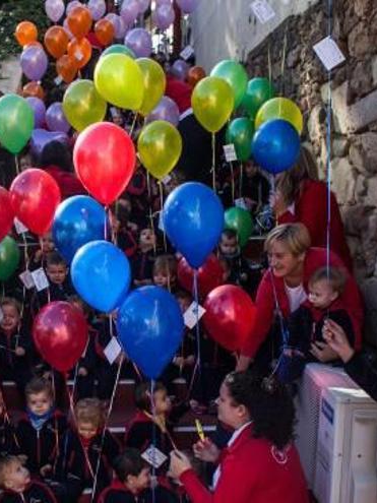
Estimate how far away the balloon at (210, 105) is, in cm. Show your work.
Opposite edges: (213, 76), (213, 133)
Actual size ≈ 40.5 cm
Apparent size = 133 − 76 = 57 px
Focal length ≈ 700 px
Depth = focal length × actual size ÷ apparent size = 700 × 40.5 ÷ 57 = 497.4 cm
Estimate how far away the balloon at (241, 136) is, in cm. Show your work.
Opposite edges: (239, 117), (239, 160)
Actual size ≈ 32.7 cm
Apparent size = 160 − 117 = 43 px
Depth = focal length × actual size ÷ apparent size = 700 × 32.7 ÷ 43 = 532.3 cm
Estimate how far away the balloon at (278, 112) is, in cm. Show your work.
Opposite edges: (254, 120), (303, 120)
Actual size ≈ 35.2 cm
Apparent size = 303 − 254 = 49 px
Depth = focal length × actual size ÷ apparent size = 700 × 35.2 ÷ 49 = 502.9 cm
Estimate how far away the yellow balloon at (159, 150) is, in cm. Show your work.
Opposite edges: (160, 120), (160, 180)
Actual size ≈ 38.3 cm
Apparent size = 180 − 120 = 60 px
Depth = focal length × actual size ÷ apparent size = 700 × 38.3 ÷ 60 = 446.8 cm
